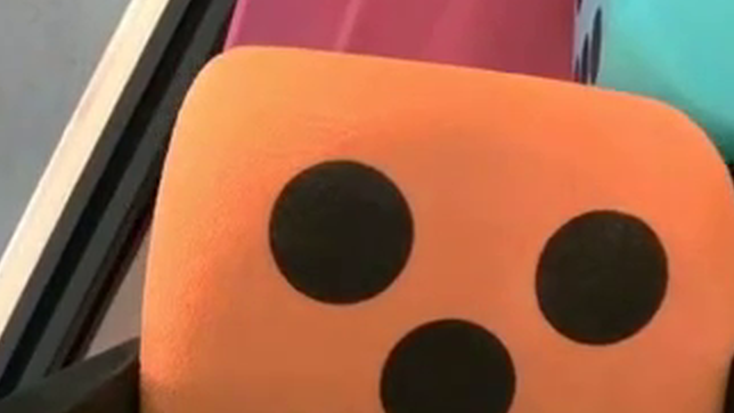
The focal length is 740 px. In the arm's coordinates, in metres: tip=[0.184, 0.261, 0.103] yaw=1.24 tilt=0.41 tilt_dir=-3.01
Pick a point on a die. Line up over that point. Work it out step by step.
Die: pixel (443, 297)
Where the gripper would land: (434, 363)
Error right in the picture: about 0.002 m
Error up in the picture: about 0.011 m
Picture right, in the arm's axes = (cos(yaw), sin(yaw)) = (cos(1.24), sin(1.24)) = (0.325, 0.946)
Picture up, in the arm's axes = (-sin(yaw), cos(yaw)) = (-0.946, 0.325)
Move = error right * picture right + error up * picture up = 0.002 * (0.325, 0.946) + 0.011 * (-0.946, 0.325) = (-0.010, 0.005) m
Target = tip + move = (0.184, 0.261) + (-0.010, 0.005) = (0.174, 0.266) m
Length of the move = sqrt((-0.010)^2 + 0.005^2) = 0.011 m
Lined up before the move (within 0.02 m)? 0.011 < 0.02, so yes
